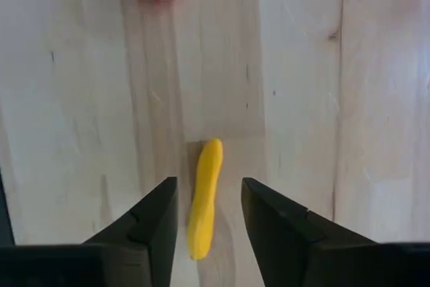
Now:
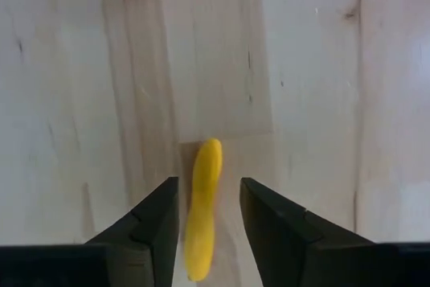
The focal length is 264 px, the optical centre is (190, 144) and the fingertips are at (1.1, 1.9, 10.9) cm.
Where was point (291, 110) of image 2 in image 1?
[281, 115]
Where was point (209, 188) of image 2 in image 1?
[210, 181]
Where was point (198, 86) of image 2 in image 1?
[203, 93]
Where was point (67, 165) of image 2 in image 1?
[89, 159]
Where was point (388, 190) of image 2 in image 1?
[362, 187]
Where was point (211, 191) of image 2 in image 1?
[212, 184]
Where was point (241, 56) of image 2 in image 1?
[240, 69]
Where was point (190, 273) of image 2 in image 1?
[192, 254]
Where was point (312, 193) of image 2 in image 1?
[298, 186]
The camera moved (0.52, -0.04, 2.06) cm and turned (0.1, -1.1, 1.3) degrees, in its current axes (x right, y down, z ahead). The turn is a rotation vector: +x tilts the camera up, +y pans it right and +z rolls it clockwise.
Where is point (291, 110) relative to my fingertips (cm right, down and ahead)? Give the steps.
In image 1: (281, 115)
Lens distortion: small
Corrected for the turn = (281, 115) rotated by (-0.1, 1.1, -1.3) degrees = (286, 113)
Disparity in x = 286 - 291 = -5 px, too small to triangulate
Depth by eye ≈ 12.2 cm
Right of the camera = (x - centre x) * depth / focal length = (291 - 190) * 12.2 / 264 = 4.7 cm
Down from the camera = (y - centre y) * depth / focal length = (110 - 144) * 12.2 / 264 = -1.6 cm
Offset = (right, down, depth) - fingertips = (4.7, -1.6, 12.2) - (1.1, 1.9, 10.9) = (3.6, -3.5, 1.3) cm
Between the fingers? no
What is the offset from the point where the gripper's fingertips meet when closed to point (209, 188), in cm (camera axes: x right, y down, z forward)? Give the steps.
In image 1: (210, 181)
Lens distortion: small
Corrected for the turn = (210, 181) rotated by (-0.1, 1.1, -1.3) degrees = (216, 181)
Disparity in x = 216 - 209 = 7 px, too small to triangulate
Depth by eye ≈ 11.7 cm
Right of the camera = (x - centre x) * depth / focal length = (209 - 190) * 11.7 / 264 = 0.8 cm
Down from the camera = (y - centre y) * depth / focal length = (188 - 144) * 11.7 / 264 = 1.9 cm
Offset = (right, down, depth) - fingertips = (0.8, 1.9, 11.7) - (1.1, 1.9, 10.9) = (-0.3, 0.0, 0.8) cm
Between the fingers? maybe
